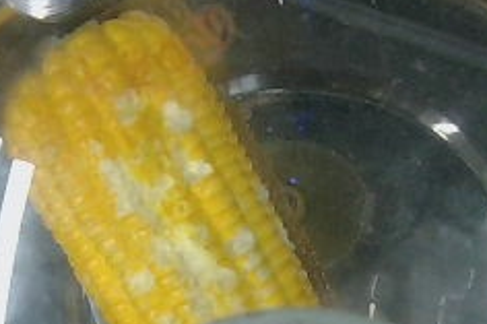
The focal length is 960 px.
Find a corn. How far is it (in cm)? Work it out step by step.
Position in the image: (157, 221)
Endpoints: (56, 236), (243, 143)
Size in the image = sqrt((243 - 56)^2 + (236 - 143)^2) = 209 px
Real size ≈ 4.8 cm
Distance from the camera = focal length * real size / size in the image = 960 * 4.8 / 209 = 22.0 cm
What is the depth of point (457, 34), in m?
0.244
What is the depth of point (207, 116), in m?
0.215
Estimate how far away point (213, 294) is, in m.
0.215
